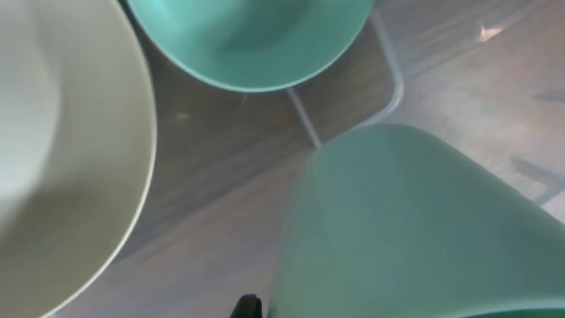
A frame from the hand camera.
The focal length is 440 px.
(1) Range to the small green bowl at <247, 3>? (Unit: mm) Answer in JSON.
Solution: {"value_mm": 234}
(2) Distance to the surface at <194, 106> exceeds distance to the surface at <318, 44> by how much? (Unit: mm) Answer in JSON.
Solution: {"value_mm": 48}
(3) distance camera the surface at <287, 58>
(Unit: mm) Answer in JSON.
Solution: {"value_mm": 221}
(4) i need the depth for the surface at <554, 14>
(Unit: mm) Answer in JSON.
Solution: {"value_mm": 326}
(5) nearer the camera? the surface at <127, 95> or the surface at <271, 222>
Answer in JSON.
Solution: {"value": "surface at <127, 95>"}
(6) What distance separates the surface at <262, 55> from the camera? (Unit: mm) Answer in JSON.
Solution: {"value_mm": 229}
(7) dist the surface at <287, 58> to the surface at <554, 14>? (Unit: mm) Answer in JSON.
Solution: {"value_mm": 233}
